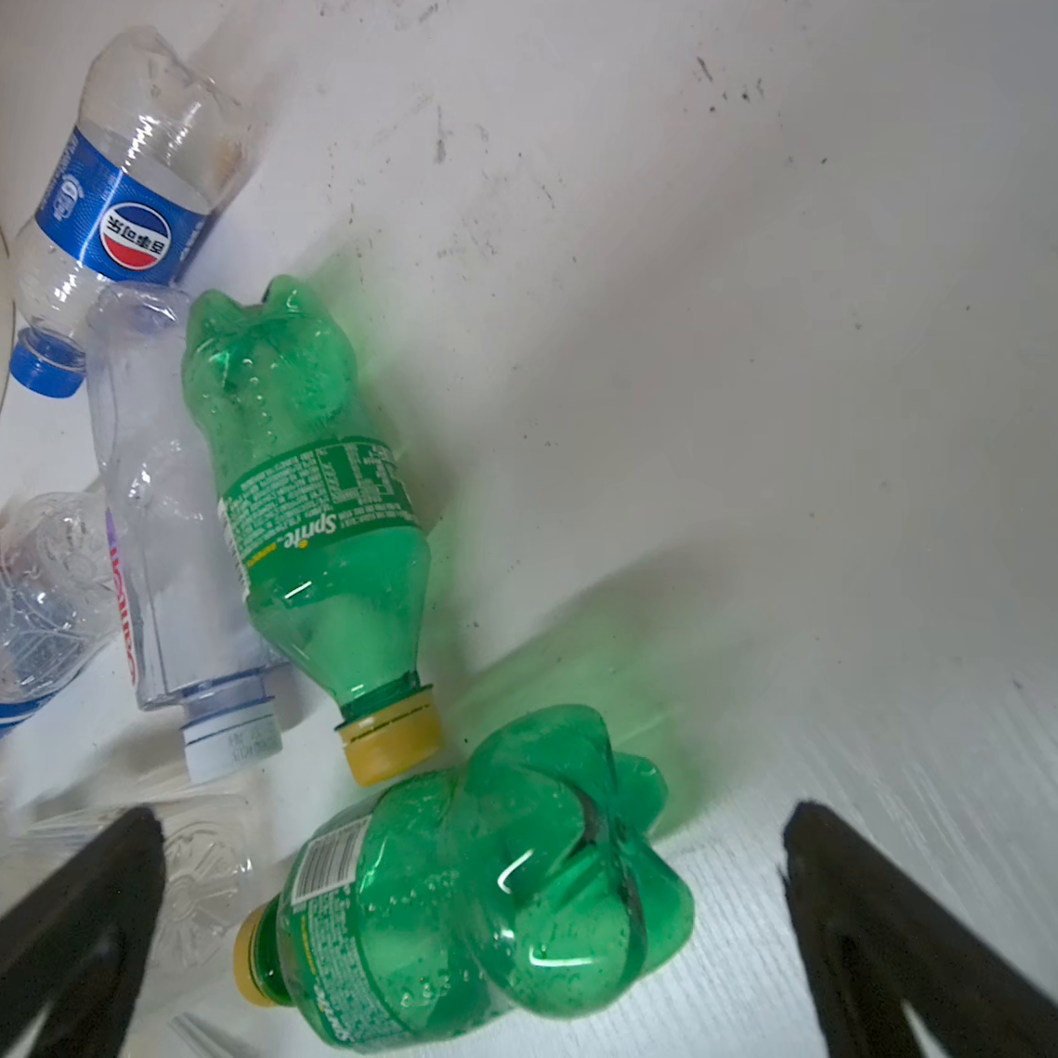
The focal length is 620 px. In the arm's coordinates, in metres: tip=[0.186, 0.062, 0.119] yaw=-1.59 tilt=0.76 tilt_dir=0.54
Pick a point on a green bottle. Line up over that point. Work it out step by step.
Green bottle: pixel (316, 506)
Where the gripper would land: (591, 745)
Offset right in the picture ≈ -0.077 m
Offset up in the picture ≈ 0.059 m
Picture right, in the arm's axes = (cos(yaw), sin(yaw)) = (cos(-1.59), sin(-1.59)) = (-0.019, -1.000)
Picture up, in the arm's axes = (-sin(yaw), cos(yaw)) = (1.000, -0.019)
Move = offset right × picture right + offset up × picture up = -0.077 × (-0.019, -1.000) + 0.059 × (1.000, -0.019) = (0.060, 0.076) m
Goal = tip + move = (0.186, 0.062) + (0.060, 0.076) = (0.246, 0.138) m
Distance to move = √(0.060² + 0.076²) = 0.097 m
Lined up to begin with (within 0.02 m)? 0.097 ≥ 0.02, so no
